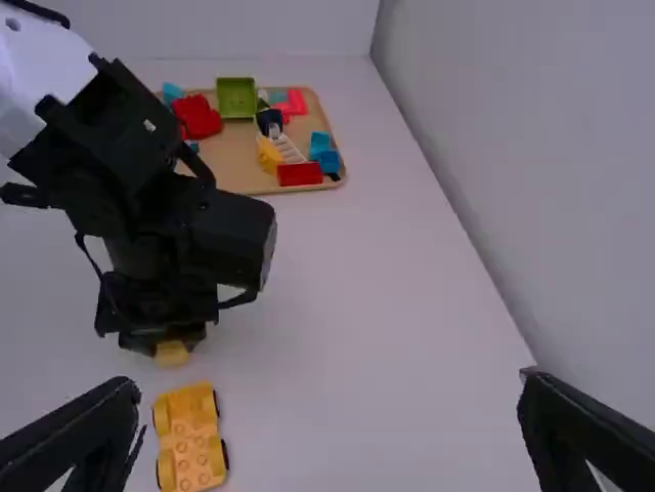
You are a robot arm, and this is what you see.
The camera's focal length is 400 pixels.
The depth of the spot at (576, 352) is 46.1 centimetres.
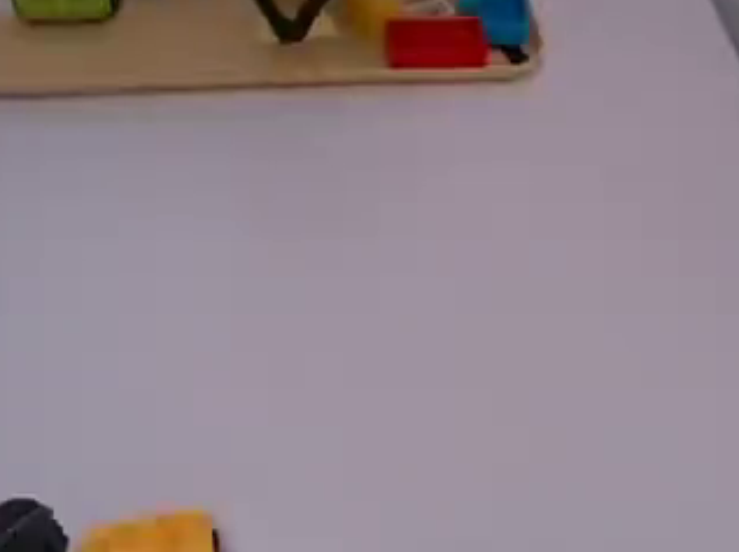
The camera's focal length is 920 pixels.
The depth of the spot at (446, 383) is 48.6 centimetres.
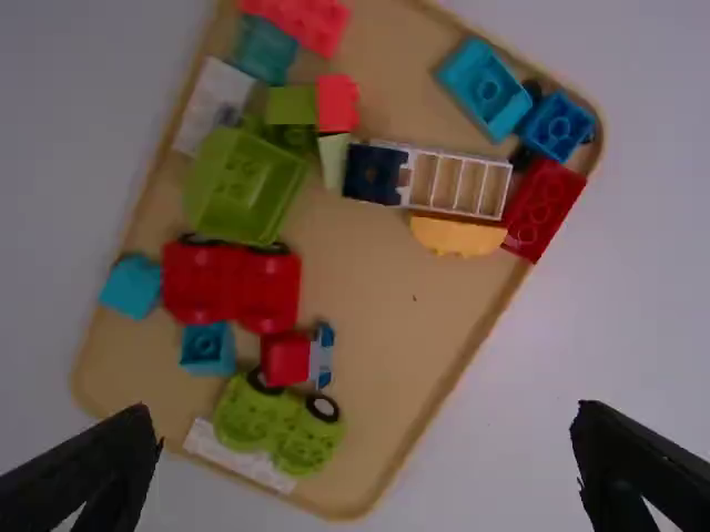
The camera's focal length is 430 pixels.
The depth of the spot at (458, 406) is 35.2 centimetres.
